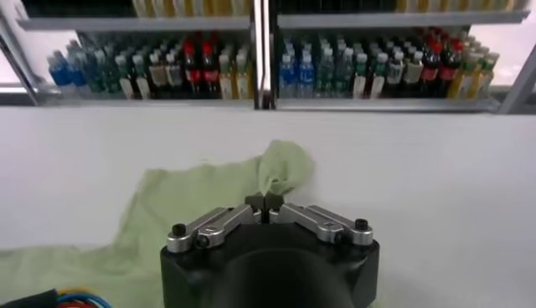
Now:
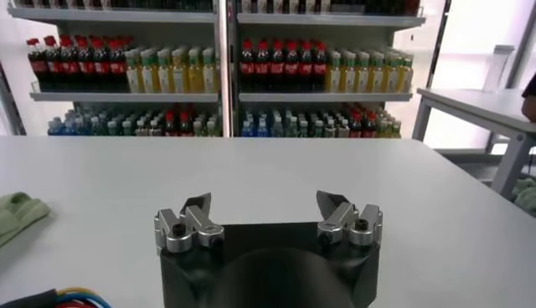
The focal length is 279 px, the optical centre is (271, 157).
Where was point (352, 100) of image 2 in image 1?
[435, 23]
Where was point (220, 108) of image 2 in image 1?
[253, 36]
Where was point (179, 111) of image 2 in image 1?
[201, 42]
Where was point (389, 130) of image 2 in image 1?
[478, 66]
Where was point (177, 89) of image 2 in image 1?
[196, 10]
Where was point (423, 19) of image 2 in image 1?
out of view
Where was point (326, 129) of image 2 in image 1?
[391, 65]
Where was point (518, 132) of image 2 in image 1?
out of view
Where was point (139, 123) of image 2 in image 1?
[153, 58]
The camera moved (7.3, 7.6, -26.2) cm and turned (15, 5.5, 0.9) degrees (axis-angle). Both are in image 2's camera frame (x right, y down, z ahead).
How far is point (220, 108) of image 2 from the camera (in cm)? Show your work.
Same point in image 1: (253, 36)
Lens distortion: small
Corrected for the turn = (253, 36) rotated by (-15, -5.5, -0.9) degrees = (227, 115)
Disparity in x = 227 − 220 = 7 px, too small to triangulate
Estimated depth ≈ 128.6 cm
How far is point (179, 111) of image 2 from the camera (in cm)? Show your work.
Same point in image 1: (201, 42)
Lens distortion: small
Corrected for the turn = (201, 42) rotated by (-15, -5.5, -0.9) degrees = (176, 120)
Disparity in y = 120 − 111 = 9 px, too small to triangulate
Estimated depth ≈ 148.6 cm
